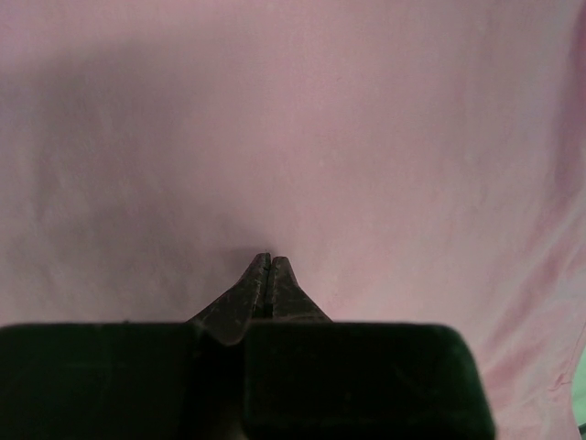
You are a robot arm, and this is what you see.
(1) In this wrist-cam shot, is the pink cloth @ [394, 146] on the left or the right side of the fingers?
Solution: Right
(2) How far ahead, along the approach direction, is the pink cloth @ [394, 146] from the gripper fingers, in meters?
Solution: ~0.04 meters
